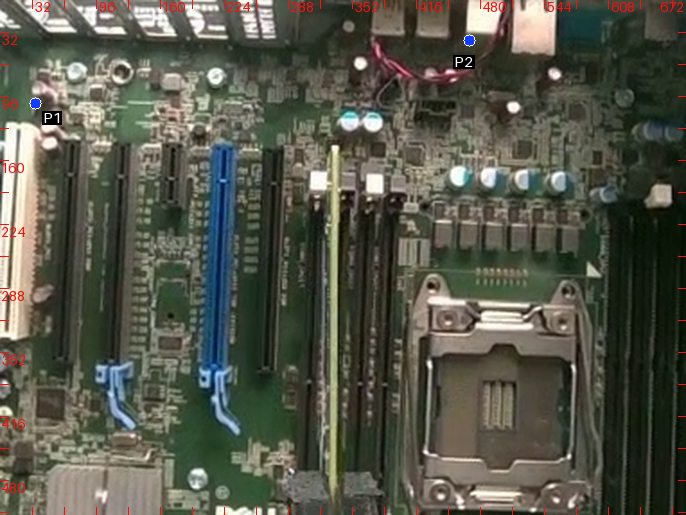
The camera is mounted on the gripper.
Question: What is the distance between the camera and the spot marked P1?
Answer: Around 0.286m.

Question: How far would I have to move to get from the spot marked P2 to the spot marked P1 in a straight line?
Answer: Around 0.180m.

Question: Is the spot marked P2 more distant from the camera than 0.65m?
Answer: No.

